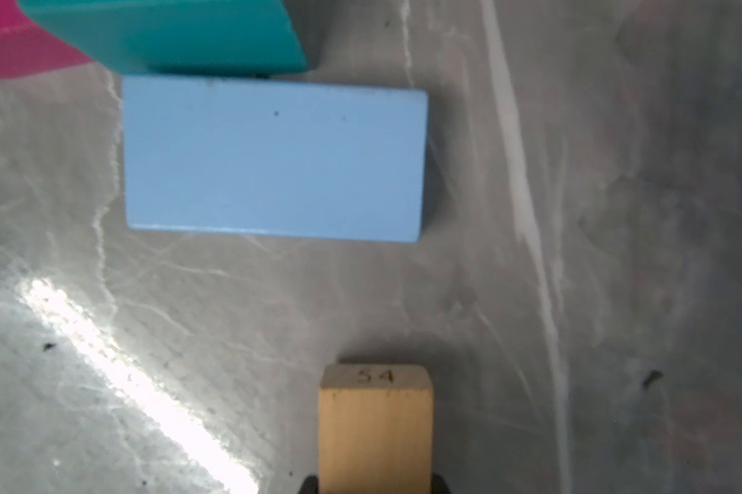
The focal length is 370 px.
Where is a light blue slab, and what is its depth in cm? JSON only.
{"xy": [248, 157], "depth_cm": 7.6}
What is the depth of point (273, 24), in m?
0.067
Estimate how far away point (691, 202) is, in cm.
9.5
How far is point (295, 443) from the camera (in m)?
0.099
